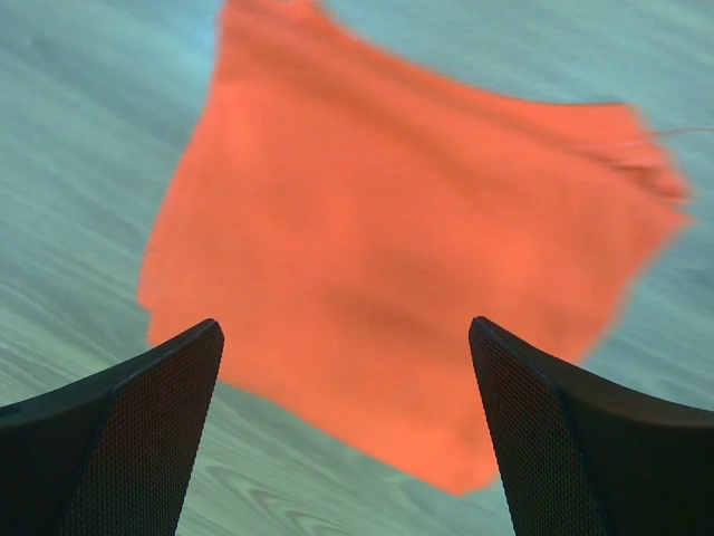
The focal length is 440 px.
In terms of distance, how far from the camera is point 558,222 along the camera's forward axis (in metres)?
0.229

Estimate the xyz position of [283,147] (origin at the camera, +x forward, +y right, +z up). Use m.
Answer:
(0.243, -0.042, 0.068)

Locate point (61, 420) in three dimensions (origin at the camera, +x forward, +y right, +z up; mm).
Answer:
(72, -49, -25)

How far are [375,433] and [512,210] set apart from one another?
0.160 m

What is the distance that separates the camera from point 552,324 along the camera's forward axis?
9.56 inches

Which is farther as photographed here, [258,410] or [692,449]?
[258,410]

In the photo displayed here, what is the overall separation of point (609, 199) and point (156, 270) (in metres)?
0.262

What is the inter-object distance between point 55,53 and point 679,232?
35.5cm

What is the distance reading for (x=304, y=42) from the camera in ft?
0.745

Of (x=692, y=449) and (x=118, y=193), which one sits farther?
(x=118, y=193)

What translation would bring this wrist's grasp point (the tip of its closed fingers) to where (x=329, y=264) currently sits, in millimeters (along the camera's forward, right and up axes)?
(106, -12, 23)

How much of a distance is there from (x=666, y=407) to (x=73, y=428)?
10.2 centimetres

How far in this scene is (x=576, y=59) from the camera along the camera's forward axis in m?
0.209

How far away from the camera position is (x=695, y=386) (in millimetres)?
238

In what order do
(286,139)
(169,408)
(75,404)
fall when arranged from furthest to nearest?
(286,139), (169,408), (75,404)

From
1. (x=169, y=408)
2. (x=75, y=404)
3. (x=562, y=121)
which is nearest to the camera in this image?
(x=75, y=404)

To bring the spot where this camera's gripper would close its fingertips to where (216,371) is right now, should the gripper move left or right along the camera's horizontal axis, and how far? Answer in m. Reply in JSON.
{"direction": "left", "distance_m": 0.042}

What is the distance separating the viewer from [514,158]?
0.225 m

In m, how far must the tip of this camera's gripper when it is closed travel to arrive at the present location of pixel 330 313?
0.115

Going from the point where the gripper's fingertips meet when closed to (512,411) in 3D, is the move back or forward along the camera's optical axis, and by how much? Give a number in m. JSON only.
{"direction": "back", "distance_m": 0.039}

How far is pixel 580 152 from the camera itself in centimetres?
21.9

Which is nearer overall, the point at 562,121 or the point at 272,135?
the point at 562,121

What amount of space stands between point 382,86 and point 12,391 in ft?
1.115

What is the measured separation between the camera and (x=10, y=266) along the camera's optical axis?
0.967 ft

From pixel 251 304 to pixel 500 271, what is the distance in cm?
14.7

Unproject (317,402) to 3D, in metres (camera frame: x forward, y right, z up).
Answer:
(0.281, -0.027, -0.083)

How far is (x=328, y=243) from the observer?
25.2cm
